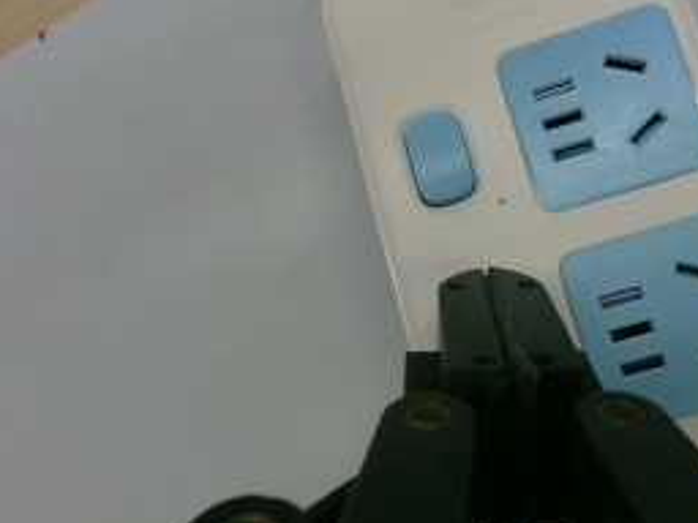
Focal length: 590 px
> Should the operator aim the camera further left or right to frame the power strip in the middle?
right
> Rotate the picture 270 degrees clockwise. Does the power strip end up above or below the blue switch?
above
